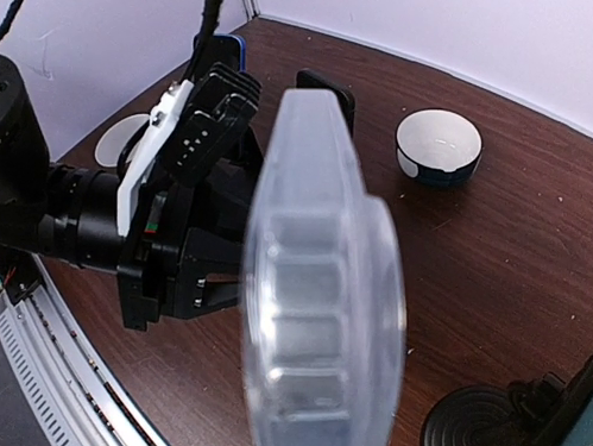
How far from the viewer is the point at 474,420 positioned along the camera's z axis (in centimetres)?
32.8

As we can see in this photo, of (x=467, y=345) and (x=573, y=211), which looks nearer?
(x=467, y=345)

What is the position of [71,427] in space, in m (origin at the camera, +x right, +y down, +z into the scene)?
(-0.273, 0.248, 0.394)

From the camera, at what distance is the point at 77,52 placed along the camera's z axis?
26.54 inches

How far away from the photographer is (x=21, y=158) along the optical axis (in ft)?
0.501

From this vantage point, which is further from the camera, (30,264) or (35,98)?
(35,98)

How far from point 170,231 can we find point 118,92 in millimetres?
742

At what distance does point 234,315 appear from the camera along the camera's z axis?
1.497ft

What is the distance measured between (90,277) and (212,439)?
0.960 feet

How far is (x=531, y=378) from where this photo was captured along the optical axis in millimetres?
351

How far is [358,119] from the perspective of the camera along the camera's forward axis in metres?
0.615

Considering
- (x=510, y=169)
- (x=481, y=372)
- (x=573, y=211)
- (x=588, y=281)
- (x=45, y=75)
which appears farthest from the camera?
(x=45, y=75)

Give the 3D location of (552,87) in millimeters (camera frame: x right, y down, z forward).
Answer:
(421, -222, 546)

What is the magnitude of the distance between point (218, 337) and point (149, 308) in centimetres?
26.3

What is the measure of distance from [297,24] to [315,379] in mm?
929

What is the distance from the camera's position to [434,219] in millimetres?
487

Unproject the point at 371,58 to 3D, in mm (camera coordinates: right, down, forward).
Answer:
(141, -311, 714)

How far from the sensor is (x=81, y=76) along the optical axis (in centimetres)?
70.6

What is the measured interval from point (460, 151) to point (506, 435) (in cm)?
35.6

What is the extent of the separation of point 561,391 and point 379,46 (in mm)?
716

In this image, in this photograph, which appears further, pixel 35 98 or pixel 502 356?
pixel 35 98

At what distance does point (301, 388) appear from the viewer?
0.041 metres

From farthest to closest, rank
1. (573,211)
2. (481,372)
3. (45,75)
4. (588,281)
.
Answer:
1. (45,75)
2. (573,211)
3. (588,281)
4. (481,372)
